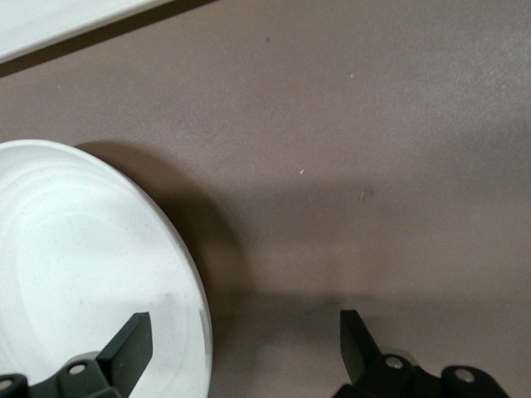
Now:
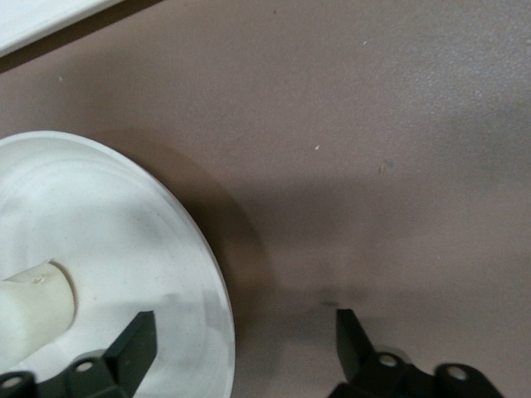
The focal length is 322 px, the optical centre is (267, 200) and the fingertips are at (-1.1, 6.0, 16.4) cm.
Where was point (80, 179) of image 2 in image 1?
[72, 185]
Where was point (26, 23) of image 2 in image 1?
[30, 33]
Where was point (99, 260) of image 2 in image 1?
[86, 265]
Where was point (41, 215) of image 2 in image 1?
[33, 218]
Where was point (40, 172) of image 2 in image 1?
[34, 176]
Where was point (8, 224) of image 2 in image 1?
[1, 224]
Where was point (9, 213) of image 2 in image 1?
[1, 214]
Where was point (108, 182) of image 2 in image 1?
[99, 190]
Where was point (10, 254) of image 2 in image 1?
[1, 253]
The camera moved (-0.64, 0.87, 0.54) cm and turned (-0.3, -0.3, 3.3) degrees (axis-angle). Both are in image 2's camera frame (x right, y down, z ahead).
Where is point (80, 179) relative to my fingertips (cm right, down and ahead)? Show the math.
Match in image 1: (72, 185)
Lens distortion: small
With the camera's turn undone = (72, 185) rotated by (0.3, 0.3, -3.3) degrees = (74, 195)
Parallax in y = 195 - 179 = 16 px
Pixels from centre = 195 - 200 = -5 px
Depth = (focal length * move down - pixels from centre * move ahead) / parallax = (322 * 0.87 - (-5) * 0.54) / 16 = (280.14 - (-2.7)) / 16 = 282.84 / 16 = 17.7 cm
Right of the camera = (x - centre x) * depth / focal length = (80 - 267) * 17.7 / 322 = -10.3 cm
Down from the camera = (y - centre y) * depth / focal length = (179 - 200) * 17.7 / 322 = -1.2 cm
Offset = (right, down, depth) - fingertips = (-10.3, -1.2, 17.7) - (-1.1, 6.0, 16.4) = (-9.2, -7.2, 1.3) cm
Between the fingers? no
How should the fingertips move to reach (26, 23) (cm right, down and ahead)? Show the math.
Match in image 1: (30, 33)
Lens distortion: small
With the camera's turn undone = (30, 33) rotated by (0.3, 0.3, -3.3) degrees = (23, 45)
Parallax in y = 45 - 23 = 22 px
Pixels from centre = 45 - 200 = -155 px
Depth = (focal length * move down - pixels from centre * move ahead) / parallax = (322 * 0.87 - (-155) * 0.54) / 22 = (280.14 - (-83.7)) / 22 = 363.84 / 22 = 16.5 cm
Right of the camera ~ -12.5 cm
Down from the camera ~ -9.1 cm
Offset = (right, down, depth) - fingertips = (-12.5, -9.1, 16.5) - (-1.1, 6.0, 16.4) = (-11.4, -15.1, 0.1) cm
Between the fingers? no
